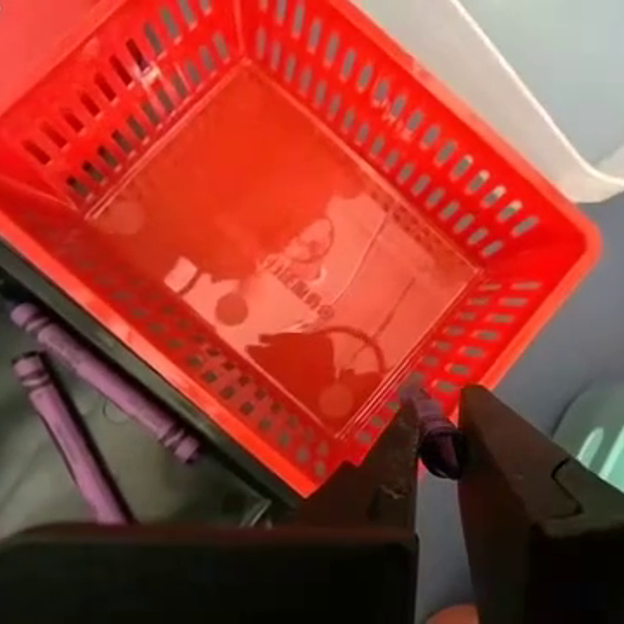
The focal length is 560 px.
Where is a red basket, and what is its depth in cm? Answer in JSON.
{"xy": [236, 172], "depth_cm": 20.8}
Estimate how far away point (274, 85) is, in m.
0.211
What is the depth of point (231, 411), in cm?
14.8
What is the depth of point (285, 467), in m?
0.146
